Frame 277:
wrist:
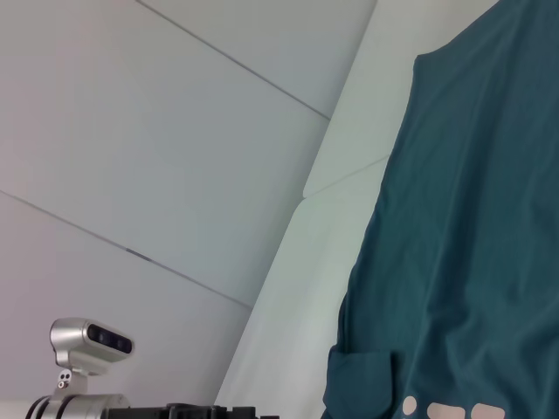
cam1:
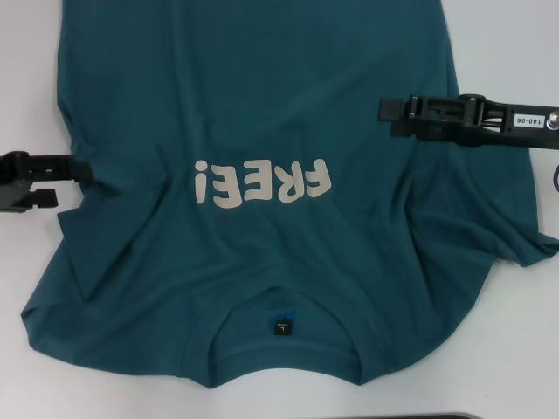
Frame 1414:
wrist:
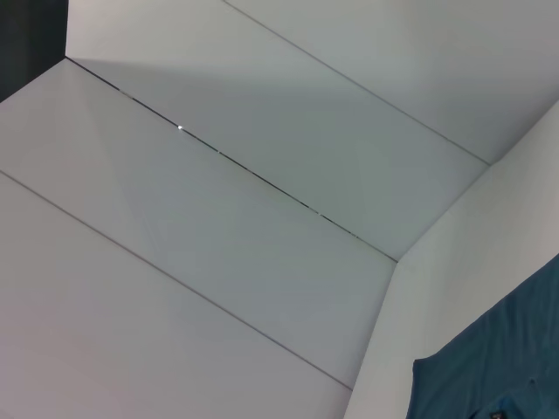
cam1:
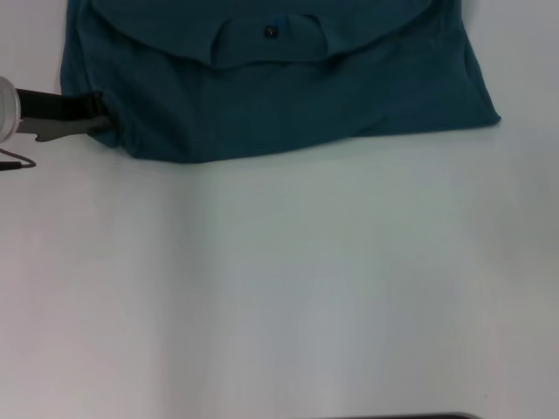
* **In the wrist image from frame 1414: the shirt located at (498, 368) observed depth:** 64.0 centimeters
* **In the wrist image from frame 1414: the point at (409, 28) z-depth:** 108.5 centimeters
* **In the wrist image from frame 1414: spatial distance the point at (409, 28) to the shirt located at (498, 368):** 71.7 centimeters
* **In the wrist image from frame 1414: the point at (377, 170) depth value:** 132.1 centimeters
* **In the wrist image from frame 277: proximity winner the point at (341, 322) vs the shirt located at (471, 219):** the shirt located at (471, 219)
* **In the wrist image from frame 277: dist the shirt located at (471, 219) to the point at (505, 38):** 21.6 centimeters
